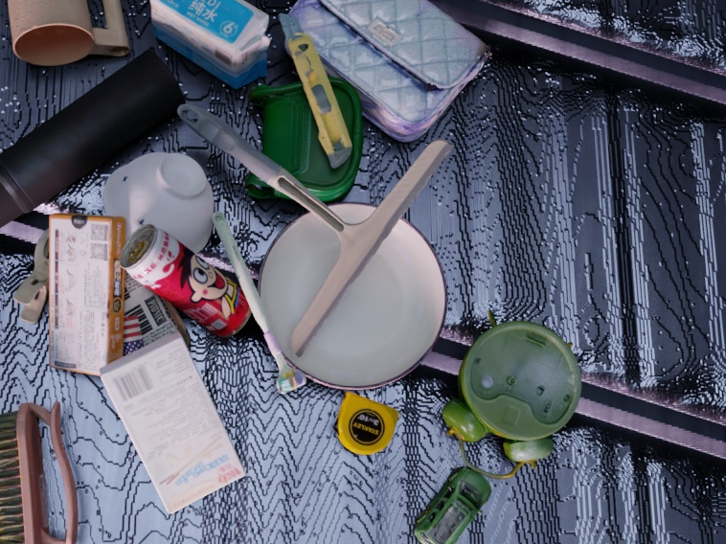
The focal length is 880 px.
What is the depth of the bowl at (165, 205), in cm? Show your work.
Endpoints: (103, 201), (214, 201)
Actual size: about 10.9 cm
Apparent size = 214 - 103 = 111 px
Distance = focal length * actual size / apparent size = 880 * 10.9 / 111 = 86.4 cm
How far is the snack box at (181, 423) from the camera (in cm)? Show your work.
Endpoints: (137, 350), (207, 494)
Actual size: about 15.3 cm
Apparent size = sqrt((207 - 137)^2 + (494 - 350)^2) = 160 px
Distance = focal length * actual size / apparent size = 880 * 15.3 / 160 = 84.2 cm
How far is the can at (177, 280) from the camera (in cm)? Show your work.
Endpoints: (127, 239), (245, 324)
Actual size: about 14.0 cm
Apparent size = sqrt((245 - 127)^2 + (324 - 239)^2) = 145 px
Distance = focal length * actual size / apparent size = 880 * 14.0 / 145 = 85.0 cm
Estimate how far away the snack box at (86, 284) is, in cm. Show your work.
Endpoints: (86, 215), (86, 374)
Actual size: about 15.3 cm
Apparent size = 374 - 215 = 159 px
Distance = focal length * actual size / apparent size = 880 * 15.3 / 159 = 84.7 cm
